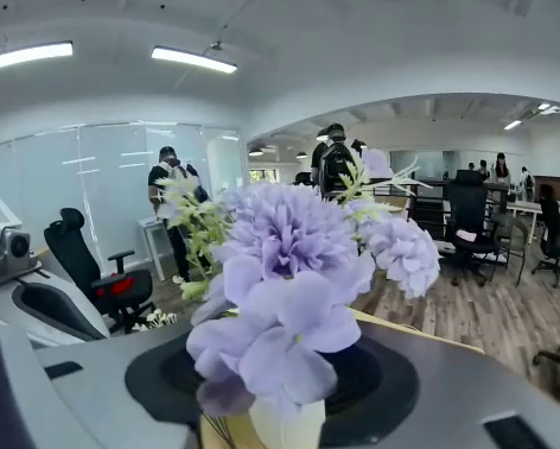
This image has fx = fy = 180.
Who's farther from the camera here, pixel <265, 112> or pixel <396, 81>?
pixel <265, 112>
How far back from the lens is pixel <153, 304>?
~1.58 m
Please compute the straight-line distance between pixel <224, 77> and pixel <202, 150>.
~1.83 m
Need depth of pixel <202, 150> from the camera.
~3.46 m
